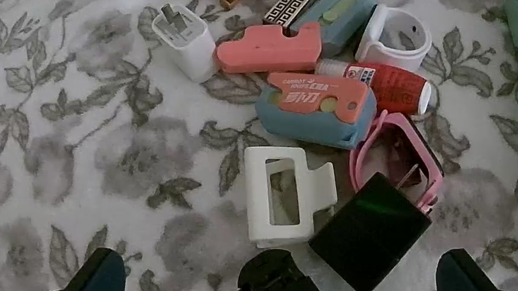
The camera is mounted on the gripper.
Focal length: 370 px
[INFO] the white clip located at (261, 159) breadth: 0.048 m
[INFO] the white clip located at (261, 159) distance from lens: 0.202 m
